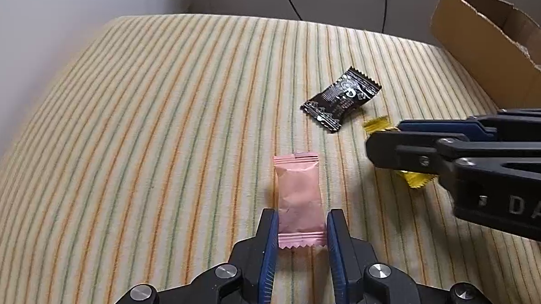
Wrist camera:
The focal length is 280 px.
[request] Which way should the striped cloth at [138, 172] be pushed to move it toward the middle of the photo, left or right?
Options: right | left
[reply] right
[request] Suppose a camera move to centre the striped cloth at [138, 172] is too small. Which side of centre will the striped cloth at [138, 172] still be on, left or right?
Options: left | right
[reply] left
